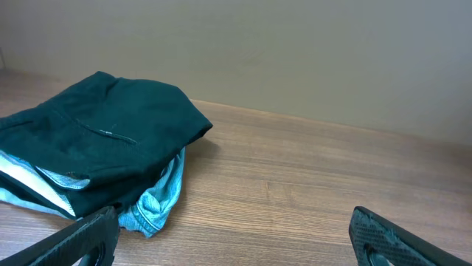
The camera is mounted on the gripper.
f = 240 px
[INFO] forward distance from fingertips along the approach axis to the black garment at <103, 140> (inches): 8.1
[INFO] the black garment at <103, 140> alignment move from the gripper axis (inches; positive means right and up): (-6.9, -2.9)
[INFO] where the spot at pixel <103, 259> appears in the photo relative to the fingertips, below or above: below
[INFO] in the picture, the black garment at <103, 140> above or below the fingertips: above
